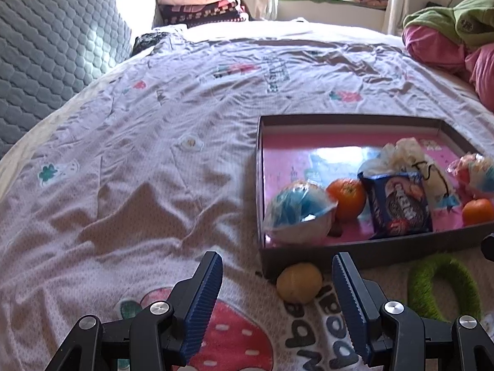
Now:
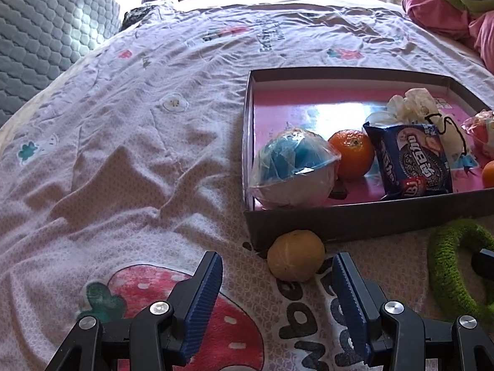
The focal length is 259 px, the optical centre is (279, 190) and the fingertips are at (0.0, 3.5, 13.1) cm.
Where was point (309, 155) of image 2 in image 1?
[312, 205]
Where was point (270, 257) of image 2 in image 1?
[279, 283]
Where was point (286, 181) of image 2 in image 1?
[294, 226]
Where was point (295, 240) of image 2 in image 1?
[299, 270]
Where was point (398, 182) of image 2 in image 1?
[384, 224]
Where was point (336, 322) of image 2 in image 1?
[331, 334]
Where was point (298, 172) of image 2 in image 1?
[303, 219]
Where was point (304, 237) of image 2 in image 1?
[307, 268]
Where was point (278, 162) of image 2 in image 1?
[288, 211]
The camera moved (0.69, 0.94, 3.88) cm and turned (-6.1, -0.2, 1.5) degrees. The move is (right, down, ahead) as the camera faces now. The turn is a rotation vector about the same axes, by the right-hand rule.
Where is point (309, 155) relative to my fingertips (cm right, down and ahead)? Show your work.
Match in image 1: (312, 205)
Lens distortion: small
With the camera's turn undone = (312, 205) rotated by (6.1, 0.2, -1.5) degrees = (313, 177)
Shift in y = 177 − 155 = 22 px
Pixels from centre = 177 − 190 = -13 px
Depth = (focal length × move down − pixels from centre × move ahead) ÷ shift = (259 × 0.94 − (-13) × 3.88) ÷ 22 = (243.46 − (-50.44)) ÷ 22 = 293.9 ÷ 22 = 13.4 cm
Right of the camera = (x − centre x) × depth ÷ focal length = (309 − 279) × 13.4 ÷ 259 = 1.6 cm
Down from the camera = (y − centre y) × depth ÷ focal length = (155 − 190) × 13.4 ÷ 259 = -1.8 cm
From the fingertips = (right, down, depth) − fingertips = (1.6, -1.8, 13.4) − (0.0, 3.5, 13.1) = (1.6, -5.3, 0.3) cm
Between the fingers? no
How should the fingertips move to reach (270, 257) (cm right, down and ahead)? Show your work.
Match in image 1: (279, 283)
Lens distortion: small
With the camera's turn undone = (279, 283) rotated by (6.1, 0.2, -1.5) degrees = (282, 253)
Shift in x = 282 − 270 = 12 px
Pixels from centre = 282 − 279 = 3 px
Depth = (focal length × move right − pixels from centre × move ahead) ÷ shift = (259 × 0.69 − 3 × 3.88) ÷ 12 = (178.71 − 11.64) ÷ 12 = 167.07 ÷ 12 = 13.9 cm
Right of the camera = (x − centre x) × depth ÷ focal length = (270 − 279) × 13.9 ÷ 259 = -0.5 cm
Down from the camera = (y − centre y) × depth ÷ focal length = (257 − 190) × 13.9 ÷ 259 = 3.6 cm
From the fingertips = (right, down, depth) − fingertips = (-0.5, 3.6, 13.9) − (0.0, 3.5, 13.1) = (-0.5, 0.1, 0.8) cm
Between the fingers? maybe
